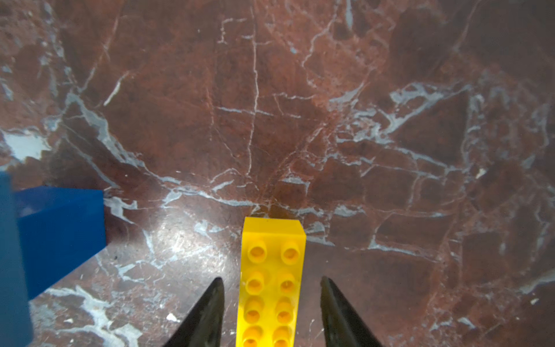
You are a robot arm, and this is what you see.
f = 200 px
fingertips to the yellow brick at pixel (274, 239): 0.1 cm to the right, 1.9 cm up, 1.0 cm forward
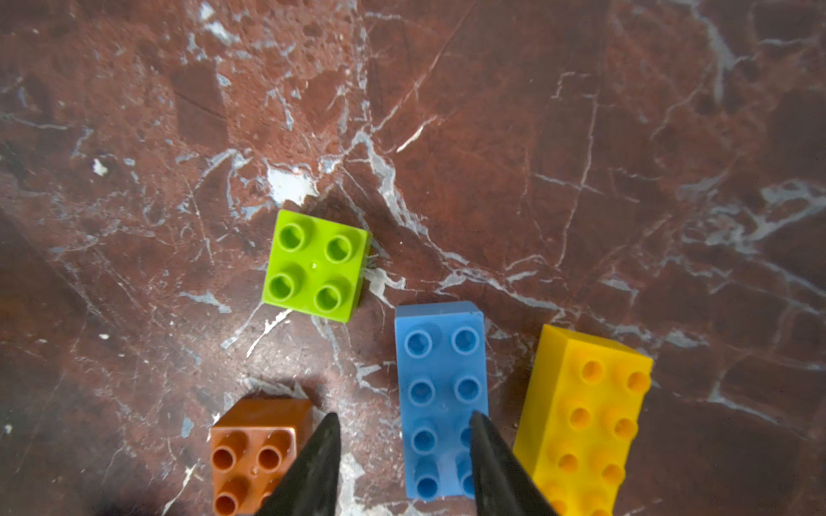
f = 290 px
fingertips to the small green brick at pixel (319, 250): 3.0 cm to the left, 4.6 cm up, 2.9 cm forward
